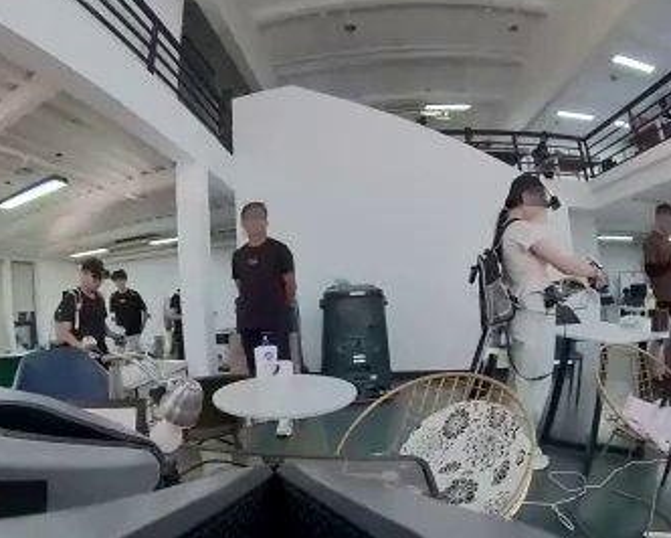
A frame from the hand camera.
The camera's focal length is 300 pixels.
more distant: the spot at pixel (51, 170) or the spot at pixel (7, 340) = the spot at pixel (7, 340)
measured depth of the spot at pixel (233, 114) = 12 feet
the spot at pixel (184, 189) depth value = 9 feet
